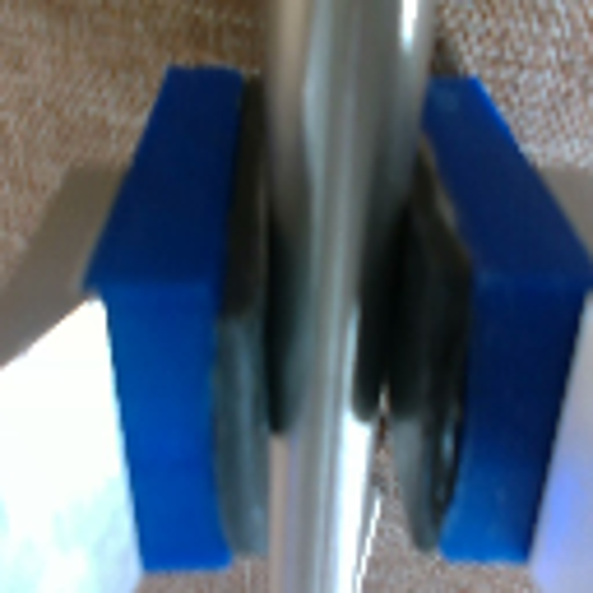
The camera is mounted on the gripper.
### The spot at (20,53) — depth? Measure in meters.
0.098

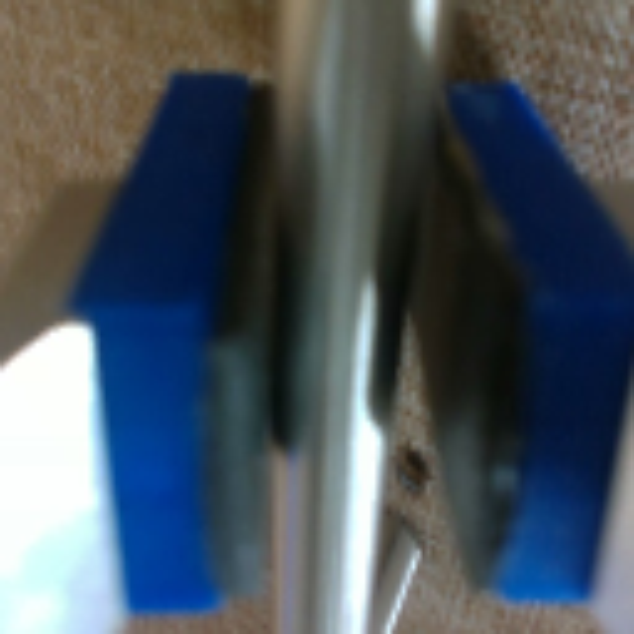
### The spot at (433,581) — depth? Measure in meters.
0.115

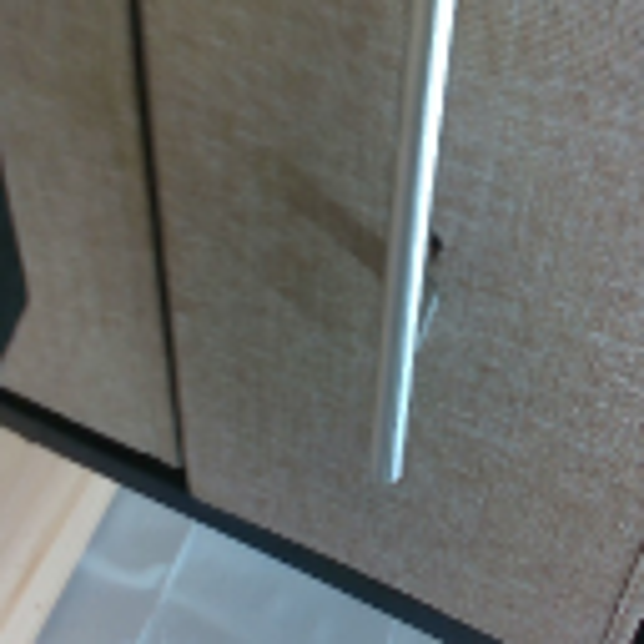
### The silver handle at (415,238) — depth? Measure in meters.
0.168

